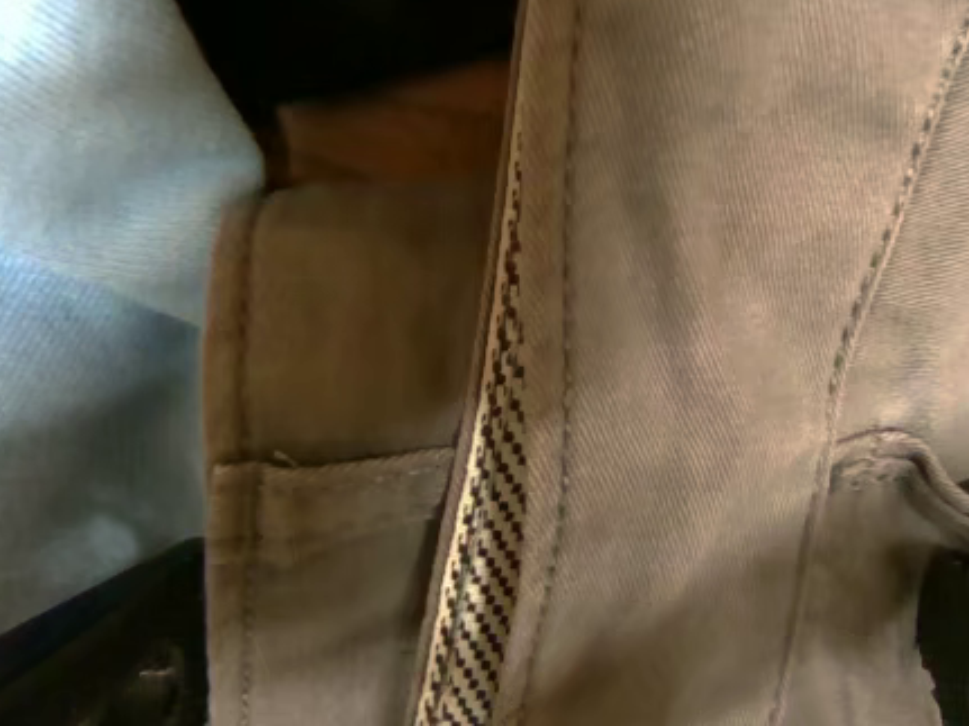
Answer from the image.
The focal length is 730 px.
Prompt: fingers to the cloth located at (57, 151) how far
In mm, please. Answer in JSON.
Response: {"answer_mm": 74}

